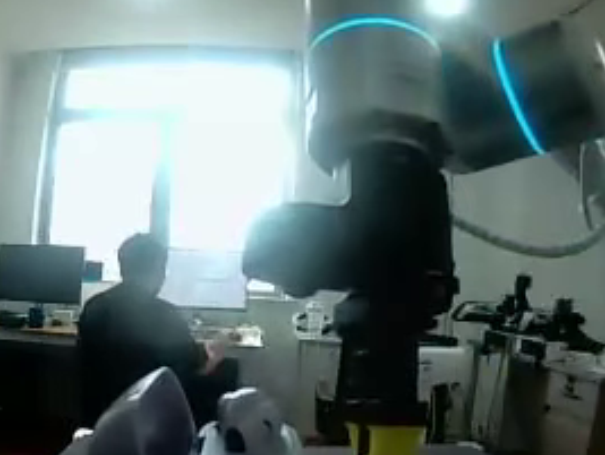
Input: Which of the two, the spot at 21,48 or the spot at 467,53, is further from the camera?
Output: The spot at 21,48
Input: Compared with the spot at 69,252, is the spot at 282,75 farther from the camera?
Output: Yes
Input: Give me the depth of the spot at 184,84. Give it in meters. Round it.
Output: 2.9 m
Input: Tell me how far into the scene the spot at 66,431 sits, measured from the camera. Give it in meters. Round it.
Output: 2.4 m
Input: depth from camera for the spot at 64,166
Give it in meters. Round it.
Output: 2.8 m
